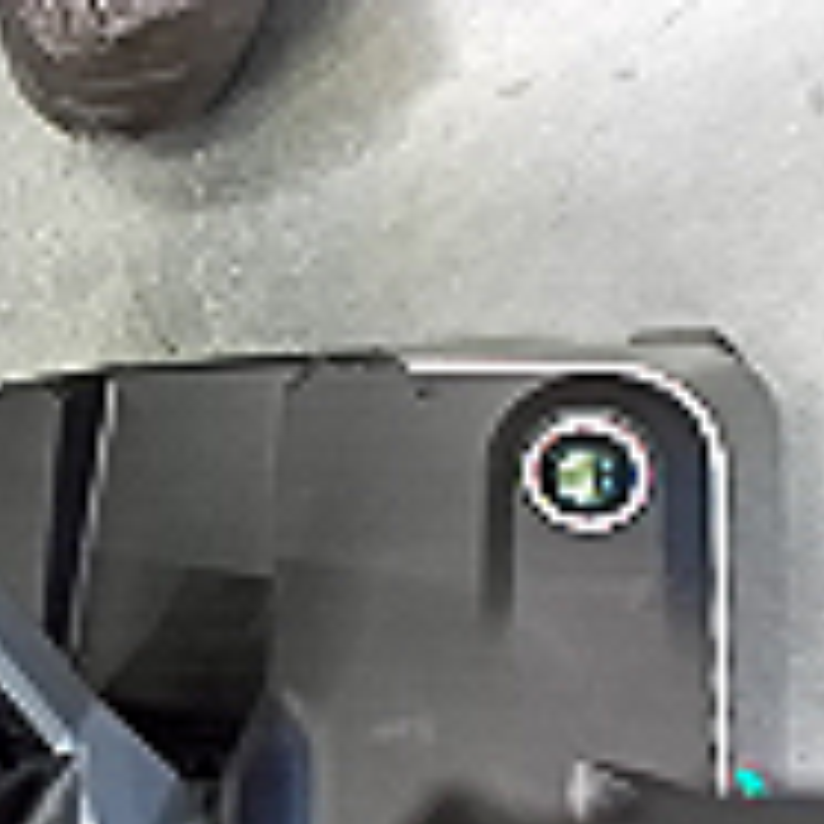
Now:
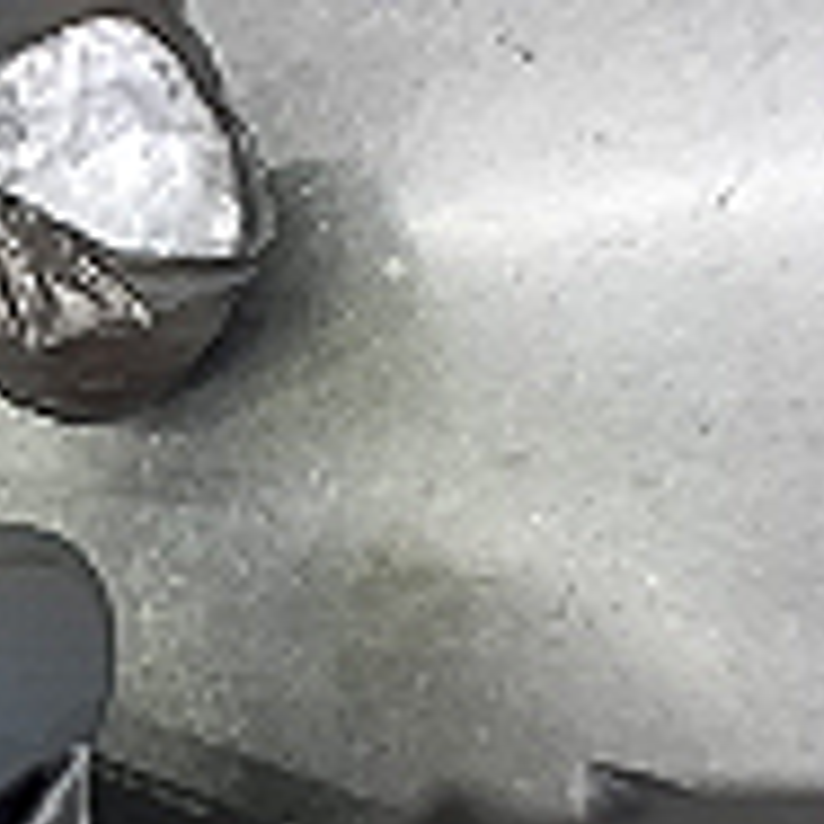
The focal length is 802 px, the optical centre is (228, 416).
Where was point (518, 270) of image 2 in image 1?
out of view
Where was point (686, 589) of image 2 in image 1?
[661, 149]
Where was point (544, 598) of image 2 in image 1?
[550, 189]
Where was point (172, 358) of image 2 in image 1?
[226, 42]
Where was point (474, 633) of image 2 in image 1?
[495, 234]
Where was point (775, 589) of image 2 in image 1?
[728, 129]
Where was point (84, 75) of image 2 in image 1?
out of view
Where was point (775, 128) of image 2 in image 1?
out of view
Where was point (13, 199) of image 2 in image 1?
out of view
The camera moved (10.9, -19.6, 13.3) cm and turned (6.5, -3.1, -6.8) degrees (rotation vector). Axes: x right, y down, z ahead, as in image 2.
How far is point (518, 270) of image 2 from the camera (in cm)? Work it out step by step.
In image 1: out of view, so can't triangulate
Depth ≈ 56.7 cm
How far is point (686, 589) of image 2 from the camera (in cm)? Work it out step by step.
In image 1: (661, 149)
Lens distortion: small
Without the rotation = (661, 149) rotated by (-6.5, 3.1, 6.8) degrees = (729, 295)
Parallax in y = 295 − 589 = -294 px
Pixels from centre = 295 − 416 = -121 px
Depth = (focal length × move down − pixels from centre × move ahead) ÷ parallax = (802 × (-19.6) − (-121) × 13.3) ÷ (-294) = (-15719.2 − (-1609.3)) ÷ (-294) = -14109.9 ÷ (-294) = 48.0 cm
